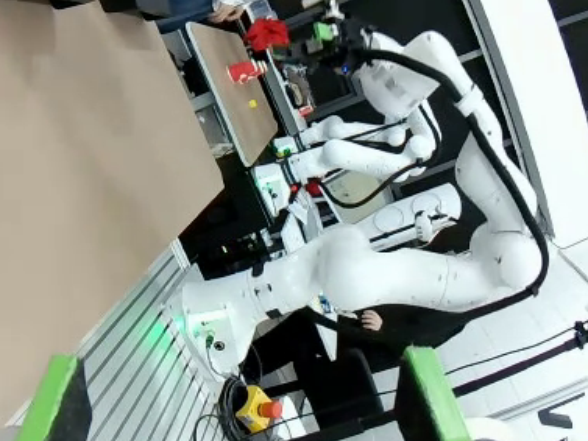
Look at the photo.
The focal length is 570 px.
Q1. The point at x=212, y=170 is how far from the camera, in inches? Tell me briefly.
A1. In this image, the depth of the point at x=212, y=170 is roughly 47.4 in.

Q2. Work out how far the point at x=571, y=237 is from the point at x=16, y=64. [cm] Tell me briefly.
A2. Measured in 3D, the distance from the point at x=571, y=237 to the point at x=16, y=64 is 442.7 cm.

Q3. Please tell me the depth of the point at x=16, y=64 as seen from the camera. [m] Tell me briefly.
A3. The point at x=16, y=64 is at a depth of 0.580 m.

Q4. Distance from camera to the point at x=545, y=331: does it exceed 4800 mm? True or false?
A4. False.

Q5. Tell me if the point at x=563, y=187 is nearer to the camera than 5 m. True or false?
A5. True.

